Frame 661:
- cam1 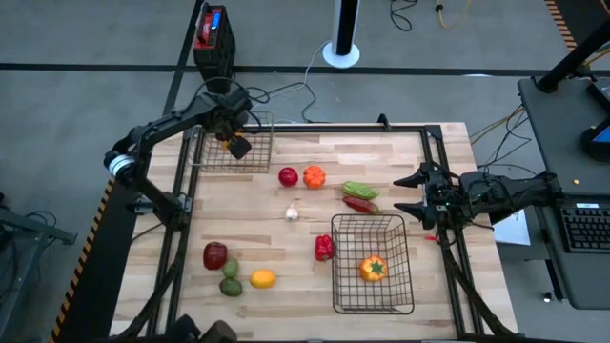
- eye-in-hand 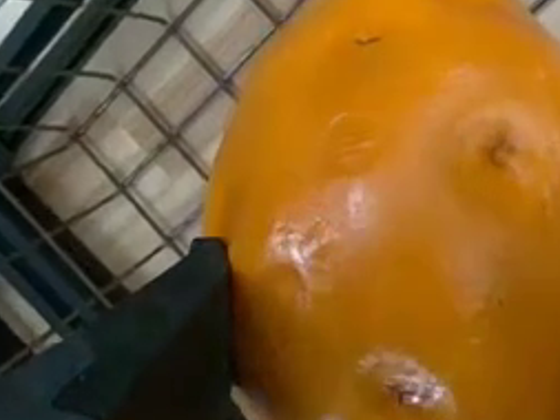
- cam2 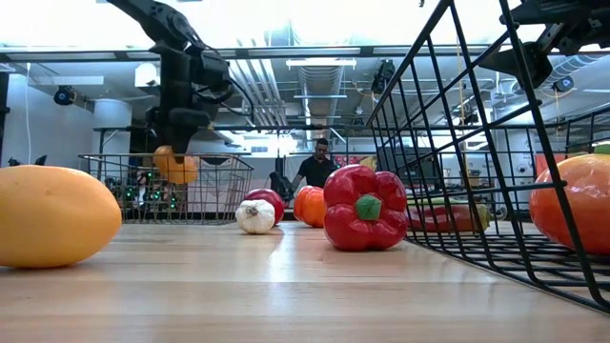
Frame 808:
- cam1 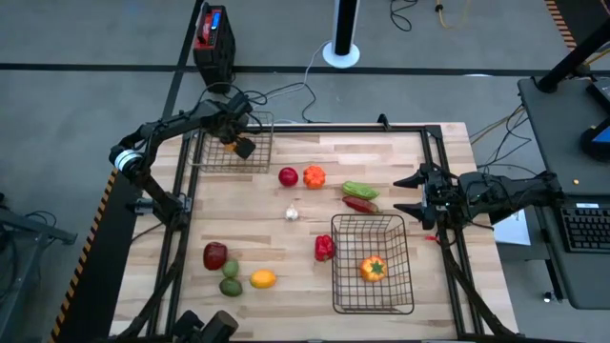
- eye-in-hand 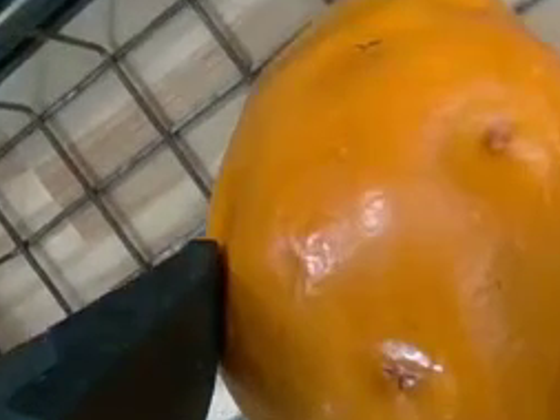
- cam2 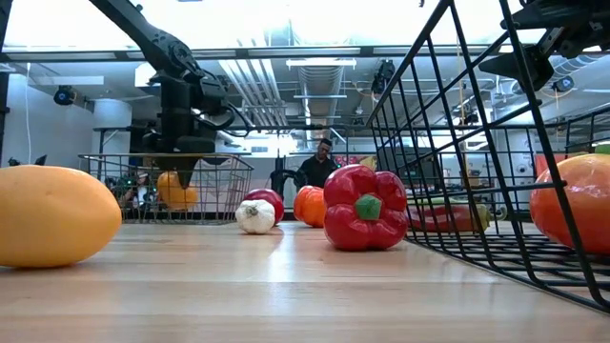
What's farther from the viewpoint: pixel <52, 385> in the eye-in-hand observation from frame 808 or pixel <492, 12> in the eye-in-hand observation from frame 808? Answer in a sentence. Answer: It would be pixel <492, 12> in the eye-in-hand observation from frame 808.
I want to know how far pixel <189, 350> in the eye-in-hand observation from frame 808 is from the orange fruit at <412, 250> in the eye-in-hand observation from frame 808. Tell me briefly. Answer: About 1.2 inches.
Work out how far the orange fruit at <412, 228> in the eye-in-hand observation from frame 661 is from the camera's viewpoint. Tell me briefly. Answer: Close to 3.4 inches.
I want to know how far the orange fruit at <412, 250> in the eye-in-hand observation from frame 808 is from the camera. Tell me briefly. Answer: Close to 3.4 inches.
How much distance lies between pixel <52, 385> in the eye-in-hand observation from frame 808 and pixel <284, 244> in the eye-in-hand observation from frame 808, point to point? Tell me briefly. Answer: 1.3 inches or so.
